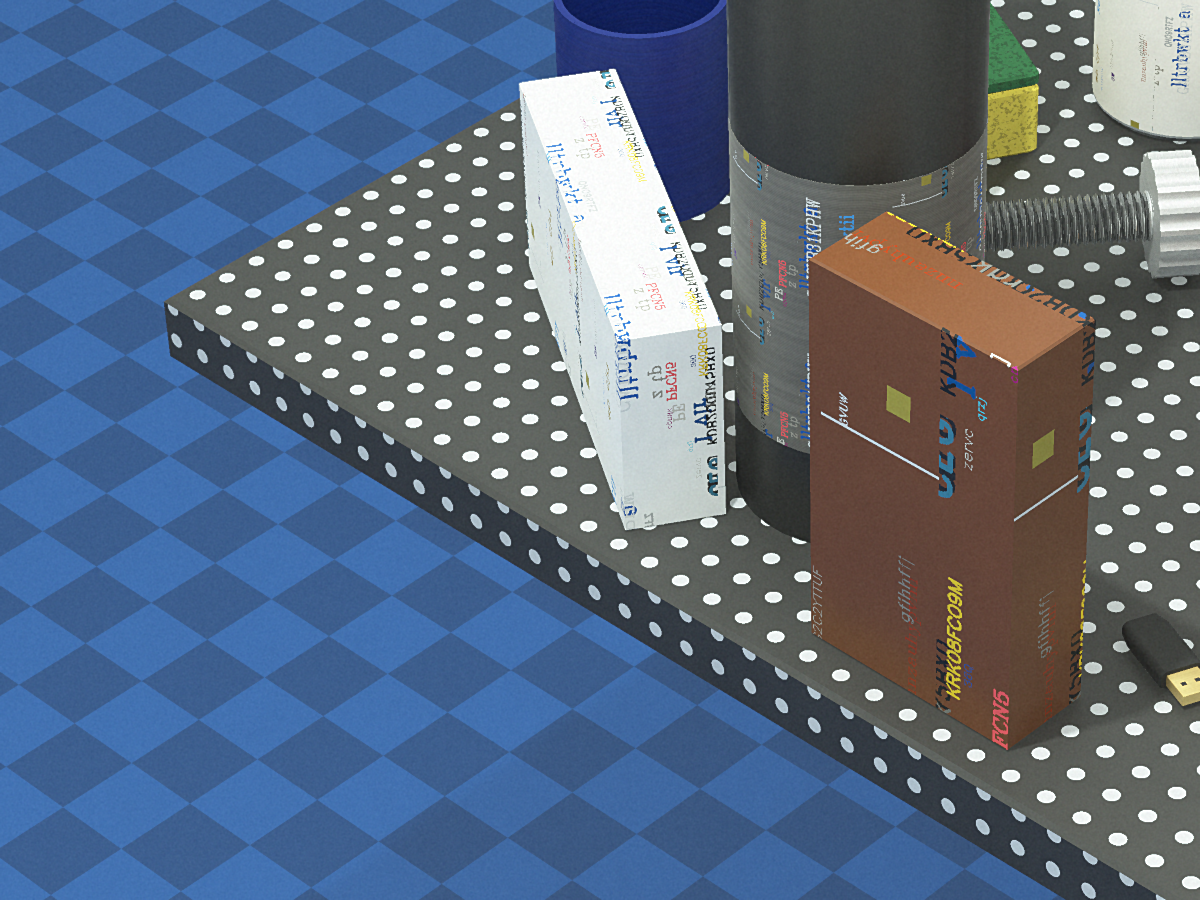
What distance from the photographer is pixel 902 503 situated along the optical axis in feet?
4.716

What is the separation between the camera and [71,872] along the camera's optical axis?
239.2 centimetres

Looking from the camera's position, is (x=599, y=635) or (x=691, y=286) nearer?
(x=691, y=286)

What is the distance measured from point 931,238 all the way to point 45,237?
1.537m

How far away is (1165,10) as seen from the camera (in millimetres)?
1705

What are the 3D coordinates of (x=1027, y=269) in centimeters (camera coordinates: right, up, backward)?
(16.4, 6.9, -167.8)

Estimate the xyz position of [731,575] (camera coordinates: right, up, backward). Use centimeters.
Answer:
(4.6, -4.4, -153.7)

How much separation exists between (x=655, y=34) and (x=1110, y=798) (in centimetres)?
38.0

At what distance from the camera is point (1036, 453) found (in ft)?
4.563

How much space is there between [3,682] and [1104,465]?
108.7 centimetres

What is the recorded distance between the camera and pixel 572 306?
159.7cm

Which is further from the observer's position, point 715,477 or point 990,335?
point 715,477

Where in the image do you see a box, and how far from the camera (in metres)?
(949, 475), 1.412 metres

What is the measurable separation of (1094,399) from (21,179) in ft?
4.764

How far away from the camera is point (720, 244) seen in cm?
169.9

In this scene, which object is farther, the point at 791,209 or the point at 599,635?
the point at 599,635

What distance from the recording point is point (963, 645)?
144.9 cm

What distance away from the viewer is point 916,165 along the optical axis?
145.1 centimetres
